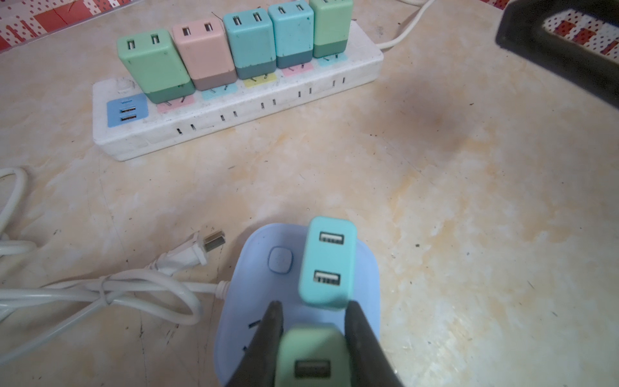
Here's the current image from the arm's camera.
| the teal plug located at <326, 261> width (m) | 0.025 |
| which farther the pale blue power strip or the teal plug located at <326, 261> | pale blue power strip |
| sensor-to-mint green plug located at <311, 355> distance (m) | 0.066 |
